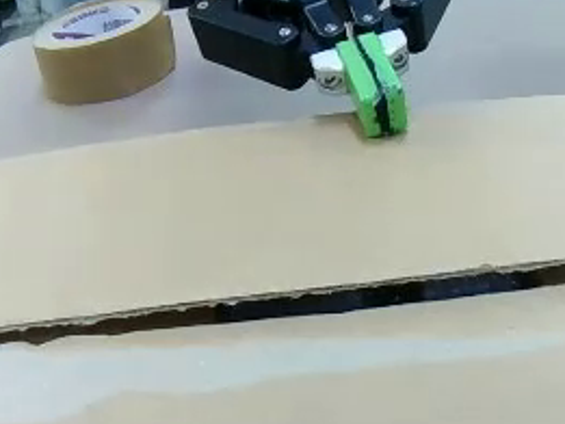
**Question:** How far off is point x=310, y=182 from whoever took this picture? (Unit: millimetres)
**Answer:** 276 millimetres

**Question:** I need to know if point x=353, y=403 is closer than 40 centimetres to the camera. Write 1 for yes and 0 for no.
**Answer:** 1

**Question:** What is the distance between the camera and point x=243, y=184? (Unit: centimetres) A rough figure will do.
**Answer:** 28 centimetres

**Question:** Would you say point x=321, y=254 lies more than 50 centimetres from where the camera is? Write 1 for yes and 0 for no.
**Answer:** 0

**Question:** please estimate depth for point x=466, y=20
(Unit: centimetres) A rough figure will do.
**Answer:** 68 centimetres

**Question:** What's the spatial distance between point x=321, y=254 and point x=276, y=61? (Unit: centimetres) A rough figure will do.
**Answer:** 11 centimetres

